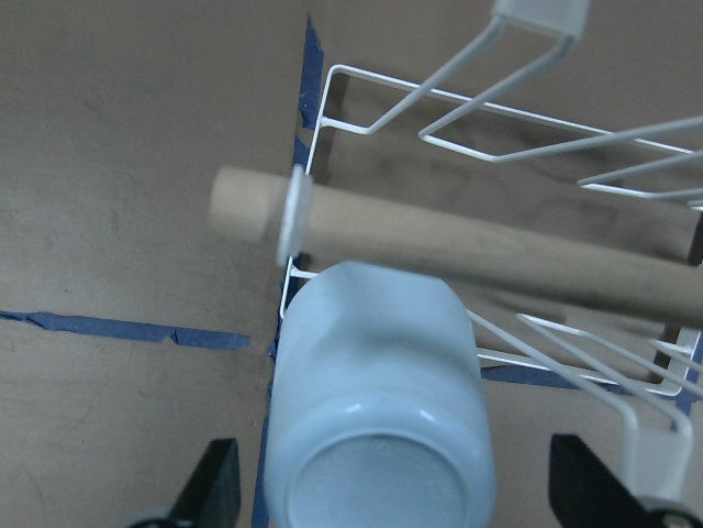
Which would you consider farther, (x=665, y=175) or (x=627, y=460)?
(x=665, y=175)

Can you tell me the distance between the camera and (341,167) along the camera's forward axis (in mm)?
264

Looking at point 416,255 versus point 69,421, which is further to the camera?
point 69,421

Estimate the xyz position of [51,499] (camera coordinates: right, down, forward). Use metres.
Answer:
(-0.174, 0.135, 0.286)

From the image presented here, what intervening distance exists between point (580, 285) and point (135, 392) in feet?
0.830

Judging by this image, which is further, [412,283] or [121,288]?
[121,288]

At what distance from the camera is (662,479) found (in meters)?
0.131

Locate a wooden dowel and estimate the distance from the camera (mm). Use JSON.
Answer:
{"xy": [439, 235], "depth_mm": 97}

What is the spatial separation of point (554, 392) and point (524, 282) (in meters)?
0.219

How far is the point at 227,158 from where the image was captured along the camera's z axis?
0.860ft

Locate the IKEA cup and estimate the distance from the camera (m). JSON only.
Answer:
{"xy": [379, 441], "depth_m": 0.117}

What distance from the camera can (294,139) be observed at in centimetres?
26.2

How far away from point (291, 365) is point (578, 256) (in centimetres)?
8.6

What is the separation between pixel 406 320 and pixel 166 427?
7.76 inches

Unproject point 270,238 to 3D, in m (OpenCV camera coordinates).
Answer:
(-0.017, -0.004, 0.097)

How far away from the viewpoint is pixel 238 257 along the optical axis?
27.0 centimetres

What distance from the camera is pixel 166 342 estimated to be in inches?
10.84

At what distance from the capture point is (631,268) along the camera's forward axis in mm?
101

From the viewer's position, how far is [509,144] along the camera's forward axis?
10.53 inches
